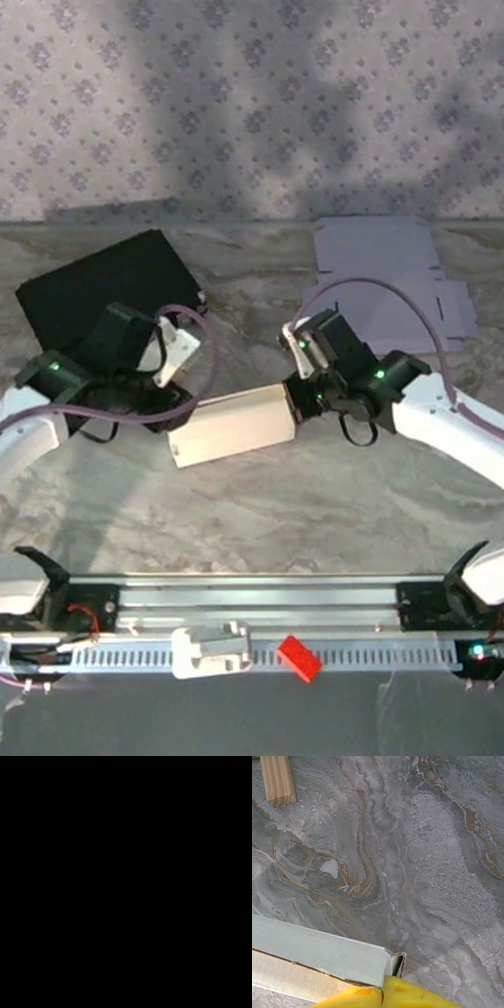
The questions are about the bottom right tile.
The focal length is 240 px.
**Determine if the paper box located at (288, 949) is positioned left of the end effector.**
Yes.

